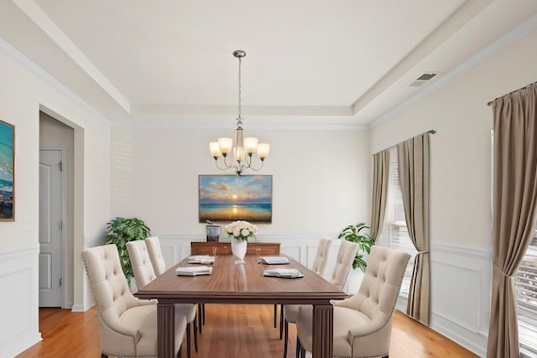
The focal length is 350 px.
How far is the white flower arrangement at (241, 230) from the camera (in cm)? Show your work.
Edges: (225, 229), (256, 231)
Real span: about 28.8 cm
Span in the image = sqrt((256 - 225)^2 + (231 - 229)^2) = 31 px
Distance from the camera = focal length * real span / span in the image = 350 * 28.8 / 31 = 325.2 cm
